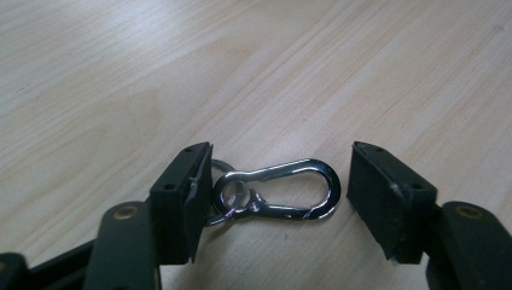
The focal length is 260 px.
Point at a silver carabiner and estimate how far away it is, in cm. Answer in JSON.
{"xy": [259, 208], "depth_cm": 10.5}
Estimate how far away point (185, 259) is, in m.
0.070
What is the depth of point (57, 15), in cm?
15.4
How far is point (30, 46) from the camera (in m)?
0.143
